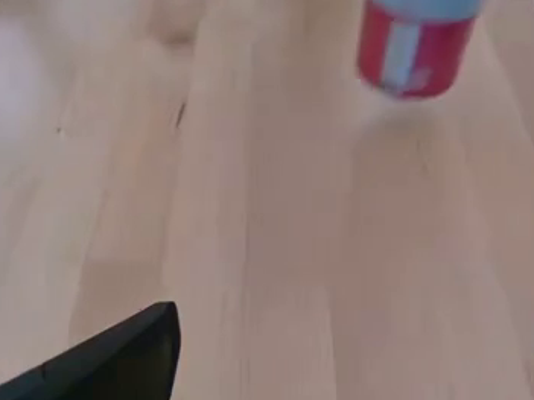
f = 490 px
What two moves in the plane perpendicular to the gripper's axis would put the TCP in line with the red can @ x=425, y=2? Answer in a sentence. In gripper coordinates, pointing the fingers straight at the red can @ x=425, y=2 calls for a shift of 0.05 m to the right and 0.08 m up.
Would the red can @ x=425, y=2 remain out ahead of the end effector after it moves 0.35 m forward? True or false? False.
